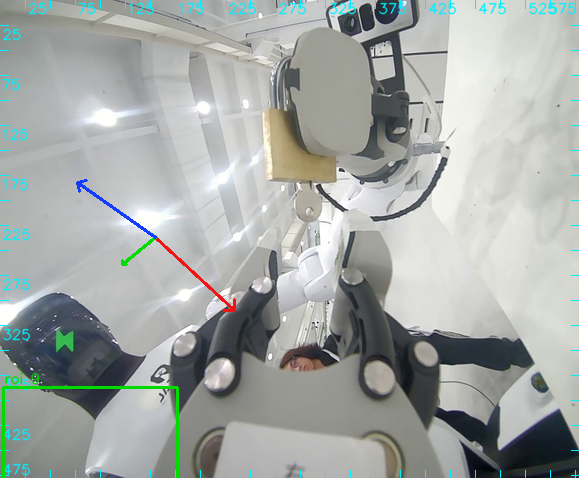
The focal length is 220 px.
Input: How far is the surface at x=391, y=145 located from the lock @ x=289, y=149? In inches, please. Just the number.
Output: 4.1
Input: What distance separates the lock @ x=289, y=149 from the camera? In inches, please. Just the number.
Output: 4.9
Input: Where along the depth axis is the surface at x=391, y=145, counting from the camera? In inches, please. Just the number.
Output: 7.2
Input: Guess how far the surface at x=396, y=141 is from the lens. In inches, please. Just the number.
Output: 7.1
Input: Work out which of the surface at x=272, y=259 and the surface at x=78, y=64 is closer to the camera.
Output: surface at x=272, y=259
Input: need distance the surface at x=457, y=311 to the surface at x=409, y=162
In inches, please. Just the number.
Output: 69.4
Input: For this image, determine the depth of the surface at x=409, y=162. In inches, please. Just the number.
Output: 10.0
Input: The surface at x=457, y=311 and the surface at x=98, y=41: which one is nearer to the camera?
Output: surface at x=457, y=311
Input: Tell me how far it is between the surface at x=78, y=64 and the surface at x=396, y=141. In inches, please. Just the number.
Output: 153.5
